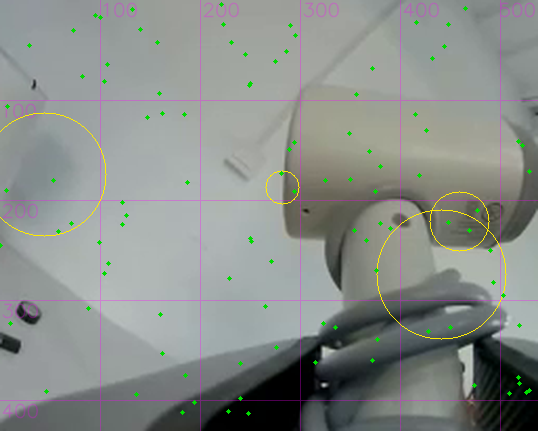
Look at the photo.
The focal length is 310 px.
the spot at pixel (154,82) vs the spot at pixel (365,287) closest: spot at pixel (365,287)
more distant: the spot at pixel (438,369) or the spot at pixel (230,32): spot at pixel (230,32)
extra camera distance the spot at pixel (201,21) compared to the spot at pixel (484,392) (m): 0.87
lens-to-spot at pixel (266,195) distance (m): 0.99
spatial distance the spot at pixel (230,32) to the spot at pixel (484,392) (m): 1.11
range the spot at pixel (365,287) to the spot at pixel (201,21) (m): 1.08
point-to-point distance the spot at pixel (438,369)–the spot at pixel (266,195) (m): 0.92
